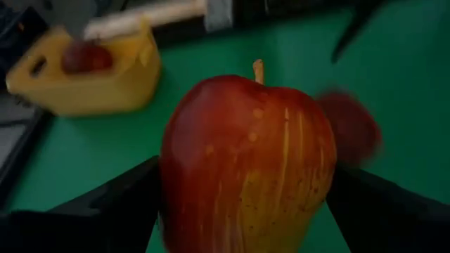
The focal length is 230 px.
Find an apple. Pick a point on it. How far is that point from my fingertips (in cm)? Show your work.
Where the fingertips would meet: pixel (247, 168), depth ≈ 11.0 cm
Apple: pixel (86, 58), depth ≈ 30.1 cm
Forward = object depth - fingertip depth = 30.1 - 11.0 = 19.1 cm
Right of the fingertips ≈ -19.7 cm
Down from the fingertips ≈ -11.2 cm
Straight-line distance = sqrt(forward^2 + right^2 + down^2) = sqrt(19.1^2 + (-19.7)^2 + (-11.2)^2) = 29.6 cm
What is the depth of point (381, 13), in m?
0.32
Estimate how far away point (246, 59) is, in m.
0.33
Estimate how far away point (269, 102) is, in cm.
7.8
